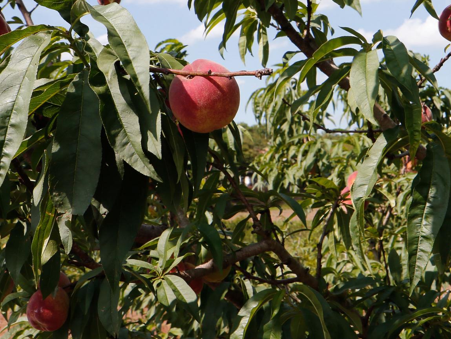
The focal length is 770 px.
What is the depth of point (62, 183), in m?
0.662
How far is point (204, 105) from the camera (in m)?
0.798
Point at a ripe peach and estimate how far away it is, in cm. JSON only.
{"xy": [203, 98], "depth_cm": 79.5}
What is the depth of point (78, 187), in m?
0.661
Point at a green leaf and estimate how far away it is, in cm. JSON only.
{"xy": [11, 110], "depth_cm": 63.6}
